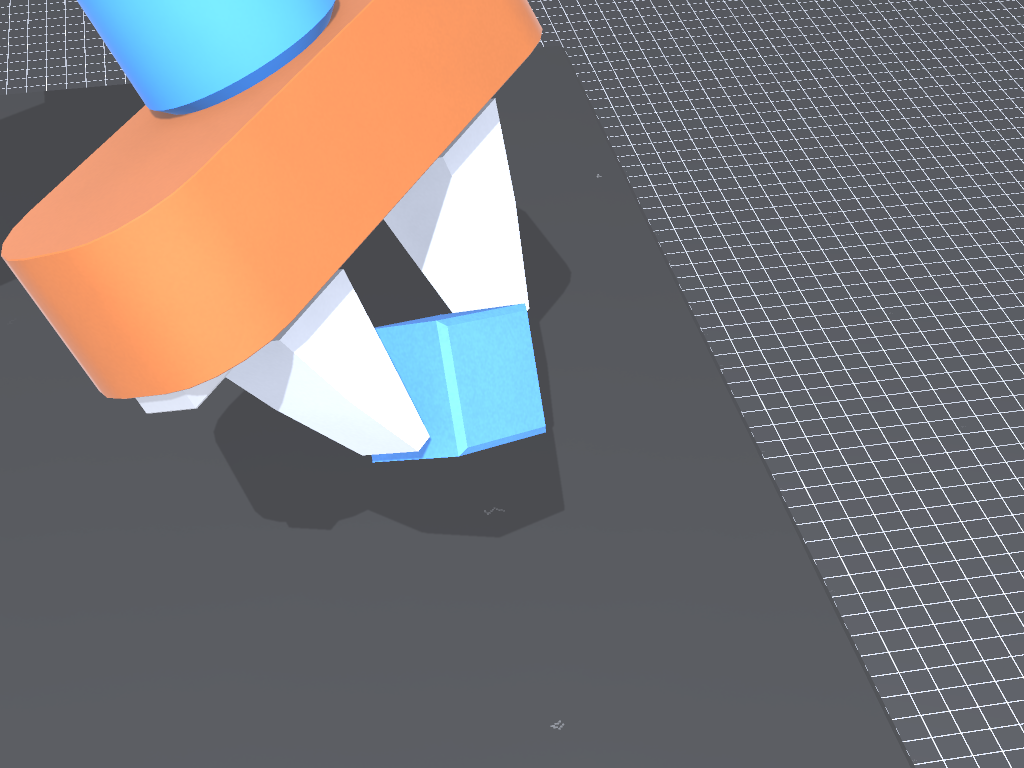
Prompt: Need depth of the cube at [467, 379] from the camera.
Options: 38.7cm | 59.7cm | 25.1cm
Response: 38.7cm

Prompt: distance from camera to the surface at [236, 403]?
Options: 58.4cm | 27.4cm
Response: 58.4cm

Prompt: Which is closer to the camera if you compare the surface at [214, 119] and the surface at [469, 244]?
Options: the surface at [469, 244] | the surface at [214, 119]
Response: the surface at [214, 119]

